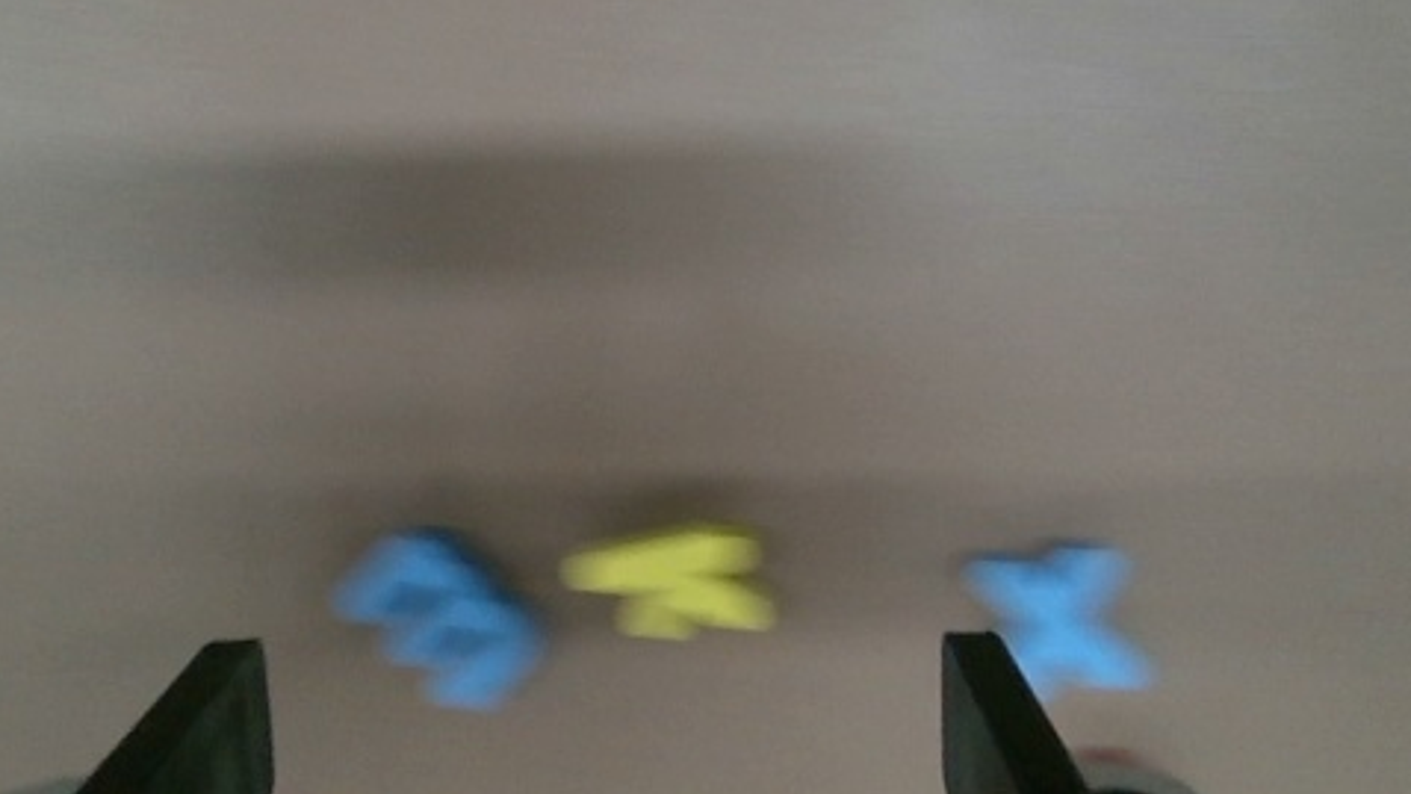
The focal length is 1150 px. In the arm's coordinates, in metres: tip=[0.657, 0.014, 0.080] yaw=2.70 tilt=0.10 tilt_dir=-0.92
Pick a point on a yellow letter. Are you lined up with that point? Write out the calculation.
Yellow letter: pixel (668, 585)
Spot straight below the gripper: (663, 483)
Gap right in the image ≈ 0.001 m
Gap up in the image ≈ -0.021 m
Image right, in the arm's axes = (cos(yaw), sin(yaw)) = (cos(2.70), sin(2.70)) = (-0.904, 0.427)
Image up, in the arm's axes = (-sin(yaw), cos(yaw)) = (-0.427, -0.904)
Move = gap right * image right + gap up * image up = 0.001 * (-0.904, 0.427) + (-0.021) * (-0.427, -0.904) = (0.008, 0.019) m
New position = tip + move = (0.657, 0.014) + (0.008, 0.019) = (0.665, 0.033) m
Distance to move = sqrt(0.008^2 + 0.019^2) = 0.021 m
Lined up (within 0.02 m)? 0.021 >= 0.02, so no
